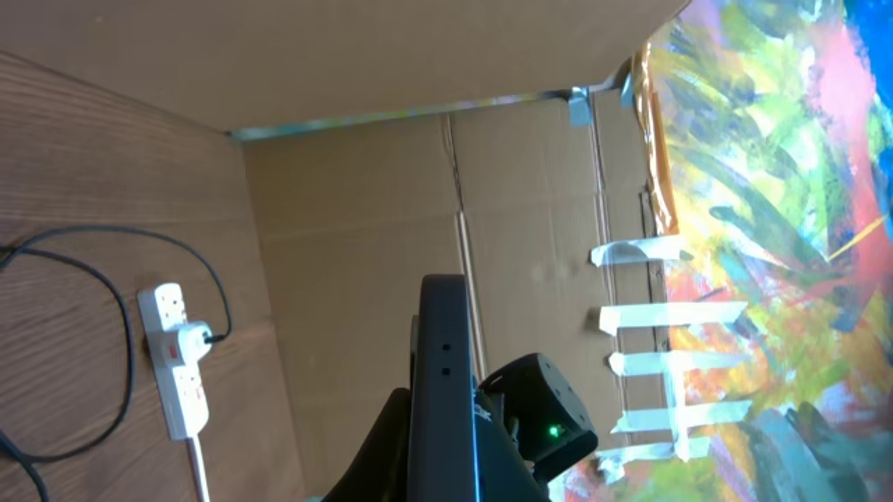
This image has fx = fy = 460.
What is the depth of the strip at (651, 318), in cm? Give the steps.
Actual size: about 31.7 cm
Opposite edges: (599, 321), (739, 314)
Size in the image = sqrt((739 - 599)^2 + (321 - 314)^2) = 140 px
Distance from the camera = focal length * actual size / size in the image = 460 * 31.7 / 140 = 104.2 cm
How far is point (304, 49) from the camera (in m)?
0.544
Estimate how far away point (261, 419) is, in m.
0.862
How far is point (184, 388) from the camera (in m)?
0.601
